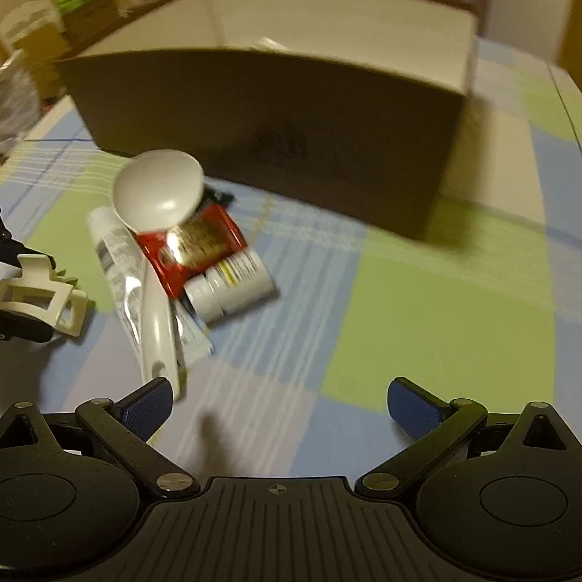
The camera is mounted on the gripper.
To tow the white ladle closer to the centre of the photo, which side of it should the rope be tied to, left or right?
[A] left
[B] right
B
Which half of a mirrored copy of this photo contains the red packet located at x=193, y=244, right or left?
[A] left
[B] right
B
